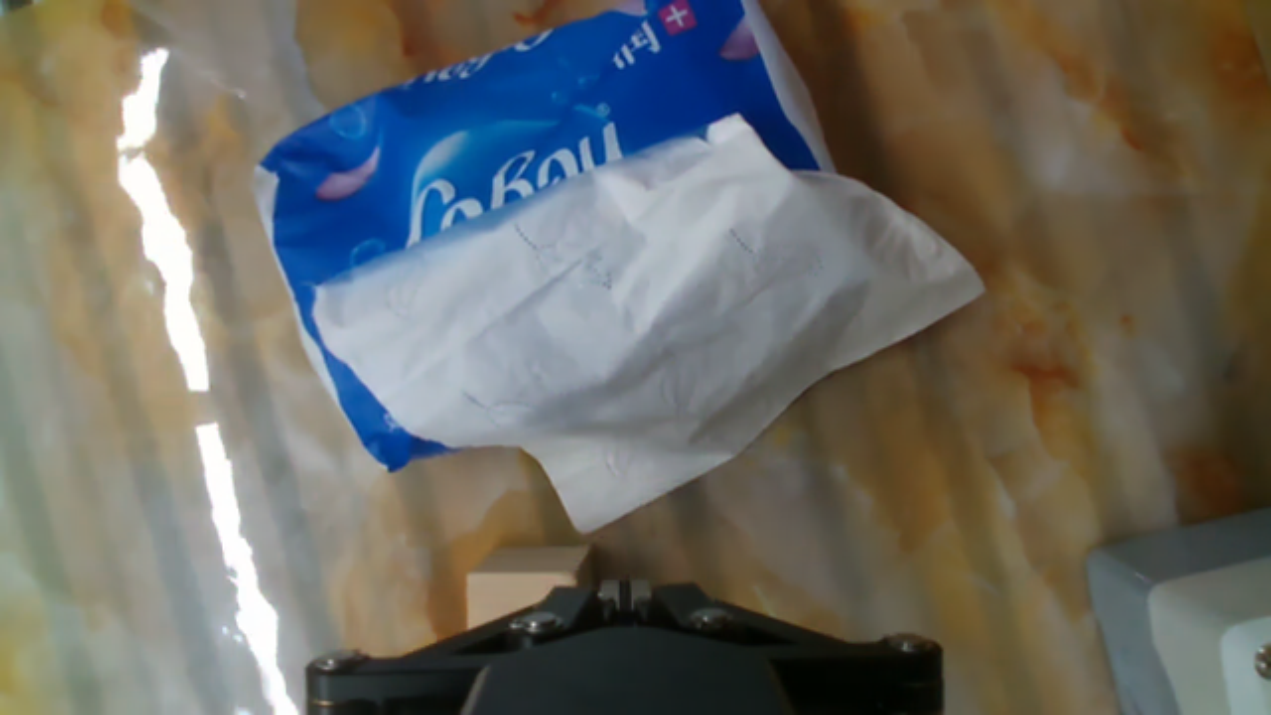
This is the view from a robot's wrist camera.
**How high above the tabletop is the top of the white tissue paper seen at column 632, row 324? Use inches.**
2.3 inches

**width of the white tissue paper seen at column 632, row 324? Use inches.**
5.4 inches

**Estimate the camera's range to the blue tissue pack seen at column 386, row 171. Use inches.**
9.1 inches

